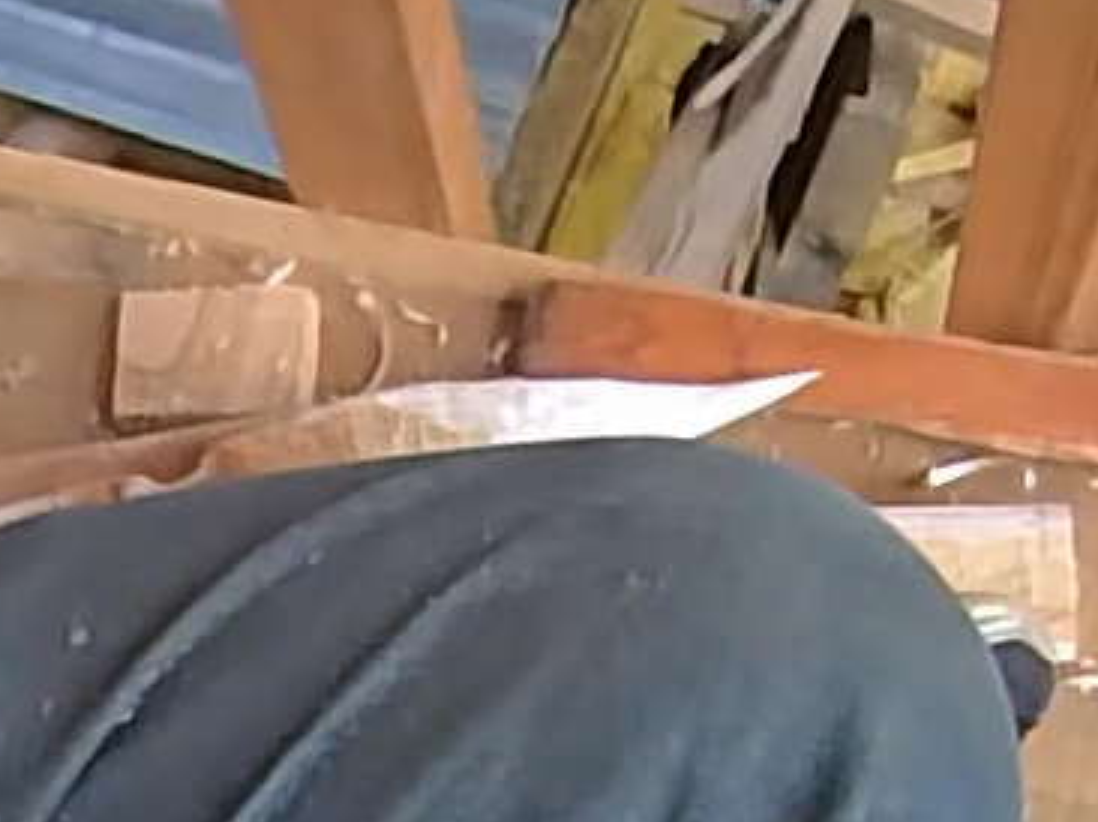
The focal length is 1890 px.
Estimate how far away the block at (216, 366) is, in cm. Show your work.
Edges: (112, 361), (320, 346)
Real span ≈ 6.2 cm
Span in pixels = √((320 - 112)² + (361 - 346)²) = 209 px
Depth = focal length × real span / span in pixels = 1890 × 6.2 / 209 = 56.1 cm
